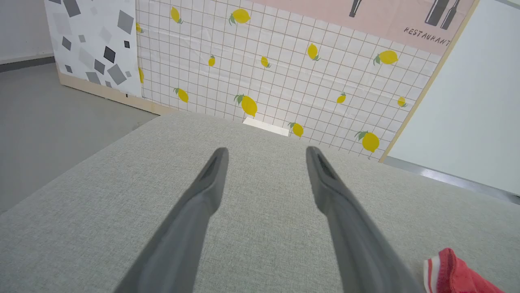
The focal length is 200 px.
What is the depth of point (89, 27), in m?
0.922
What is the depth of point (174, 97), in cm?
102.5
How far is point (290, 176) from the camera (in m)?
0.318
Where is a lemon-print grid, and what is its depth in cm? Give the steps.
Position in the image: (297, 101)
Endpoints: (138, 35), (411, 106)
Size in the image = √((411 - 138)² + (106 - 35)²) = 282 px
Physical size ≈ 125.2 cm
Depth = focal length · physical size / size in the image = 200 · 125.2 / 282 = 88.8 cm
